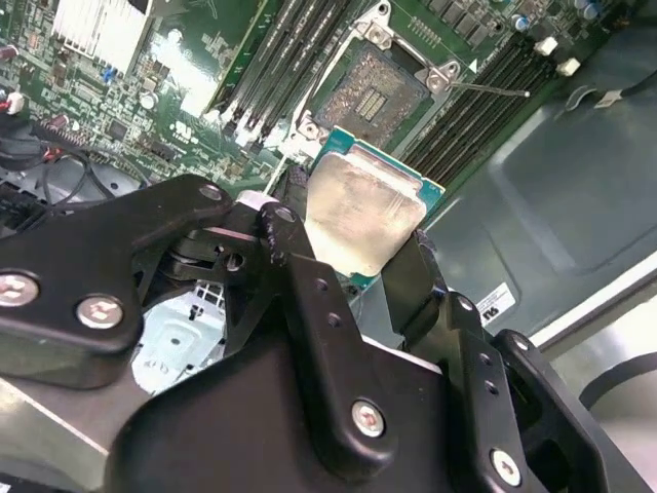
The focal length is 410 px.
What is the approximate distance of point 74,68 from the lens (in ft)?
0.833

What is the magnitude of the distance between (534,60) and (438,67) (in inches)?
2.16

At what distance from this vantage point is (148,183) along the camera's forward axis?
296mm

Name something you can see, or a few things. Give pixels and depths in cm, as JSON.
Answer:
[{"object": "cpu", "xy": [364, 212], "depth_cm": 14.3}, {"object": "thin locking lever", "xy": [492, 91], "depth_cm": 25.7}]

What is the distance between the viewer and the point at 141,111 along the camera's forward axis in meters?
0.269

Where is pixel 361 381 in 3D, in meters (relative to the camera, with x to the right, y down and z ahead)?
(0.006, 0.023, 0.068)

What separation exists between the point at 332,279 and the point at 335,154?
0.055m

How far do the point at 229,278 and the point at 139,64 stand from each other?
0.211 metres

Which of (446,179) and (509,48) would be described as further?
(446,179)

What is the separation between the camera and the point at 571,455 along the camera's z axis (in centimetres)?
8.7

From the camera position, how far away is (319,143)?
10.79 inches

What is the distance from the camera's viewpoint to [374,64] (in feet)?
0.811

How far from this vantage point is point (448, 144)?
275 mm

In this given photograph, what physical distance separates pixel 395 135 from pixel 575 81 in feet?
0.370

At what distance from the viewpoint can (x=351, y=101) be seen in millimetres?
260

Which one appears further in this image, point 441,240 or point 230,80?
point 441,240

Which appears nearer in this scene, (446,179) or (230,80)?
(230,80)

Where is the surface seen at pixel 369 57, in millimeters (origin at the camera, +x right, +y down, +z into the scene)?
(26, -113, 245)
